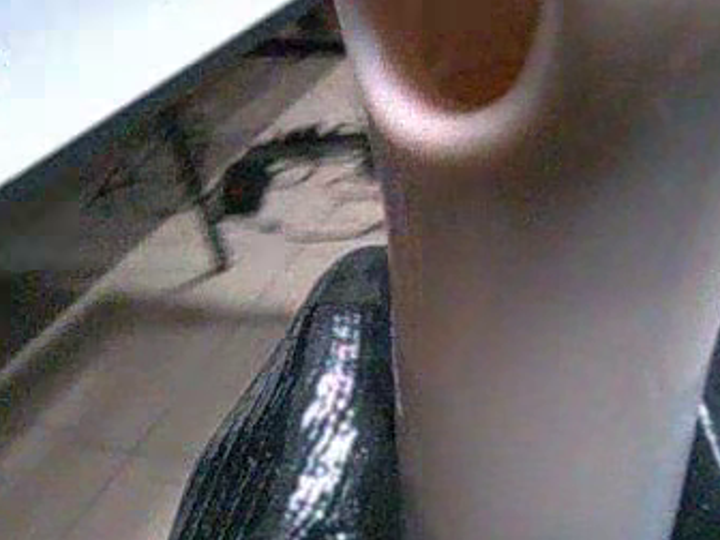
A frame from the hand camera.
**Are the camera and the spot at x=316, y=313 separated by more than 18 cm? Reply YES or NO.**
NO

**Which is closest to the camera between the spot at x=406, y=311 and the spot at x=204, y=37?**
The nearer one is the spot at x=406, y=311.

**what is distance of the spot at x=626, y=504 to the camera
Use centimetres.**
That's 5.7 cm.

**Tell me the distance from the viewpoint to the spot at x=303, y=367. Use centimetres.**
About 6.9 cm from the camera.

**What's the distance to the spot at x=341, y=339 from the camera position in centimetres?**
Somewhere near 7.1 cm.

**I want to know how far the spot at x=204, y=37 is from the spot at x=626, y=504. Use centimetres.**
Roughly 64.8 cm.

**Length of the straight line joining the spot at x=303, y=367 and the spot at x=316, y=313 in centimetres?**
It comes to 0.9 cm.

